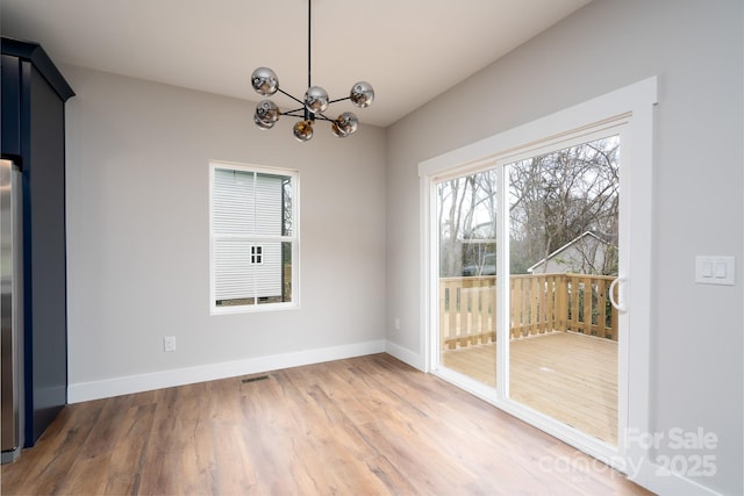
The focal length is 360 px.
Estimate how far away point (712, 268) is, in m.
1.64
